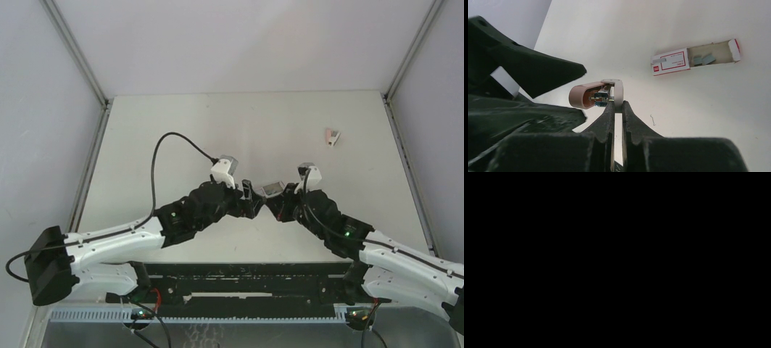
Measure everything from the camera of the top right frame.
depth of point x=480, y=83
In mm, please. Leave out the unit. -> 143
depth of the partly hidden stapler at x=582, y=96
In mm, please. Leave out the unit. -> 143
depth of point x=725, y=71
In mm, please. Leave out the unit. -> 238
depth of point x=700, y=15
In mm, please. Leave out the unit. -> 280
depth of point x=758, y=159
In mm, please. Leave out the unit. -> 197
depth of point x=636, y=64
In mm, please. Leave out the unit. -> 333
From this vantage point, how far off is point x=675, y=134? In mm, please. Leave out the unit. -> 259
